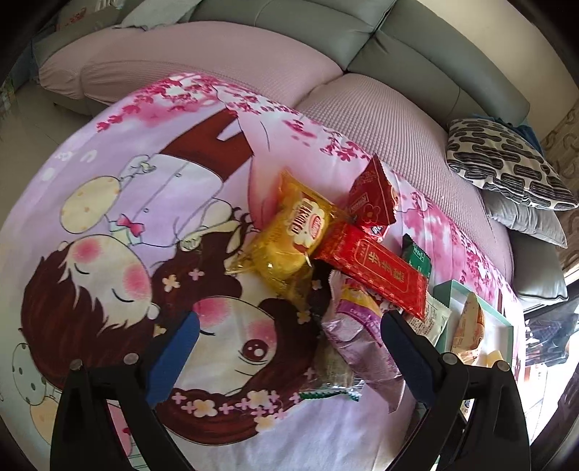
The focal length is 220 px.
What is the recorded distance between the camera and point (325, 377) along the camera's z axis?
0.147 meters

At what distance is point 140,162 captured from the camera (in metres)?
0.166

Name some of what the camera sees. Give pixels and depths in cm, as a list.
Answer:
- purple packet [356, 328]: 12.0 cm

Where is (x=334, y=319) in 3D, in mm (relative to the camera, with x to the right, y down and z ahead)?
(26, 39, 120)

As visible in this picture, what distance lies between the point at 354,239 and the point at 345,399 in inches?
5.66

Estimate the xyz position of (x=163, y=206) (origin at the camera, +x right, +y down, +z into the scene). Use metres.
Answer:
(-0.104, -0.036, 0.162)

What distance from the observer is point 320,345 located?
0.168 metres

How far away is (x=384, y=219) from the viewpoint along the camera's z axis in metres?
0.166

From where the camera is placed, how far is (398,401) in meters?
0.120

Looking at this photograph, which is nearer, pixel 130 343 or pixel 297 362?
pixel 130 343

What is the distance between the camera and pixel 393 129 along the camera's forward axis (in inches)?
14.64

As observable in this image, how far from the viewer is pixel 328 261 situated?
0.562ft

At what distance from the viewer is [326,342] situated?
0.159 meters

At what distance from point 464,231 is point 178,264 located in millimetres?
478

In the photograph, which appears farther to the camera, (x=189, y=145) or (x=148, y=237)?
(x=189, y=145)

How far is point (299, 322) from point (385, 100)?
0.594 metres

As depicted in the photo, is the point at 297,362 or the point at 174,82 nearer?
the point at 297,362

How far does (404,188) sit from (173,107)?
0.346 meters
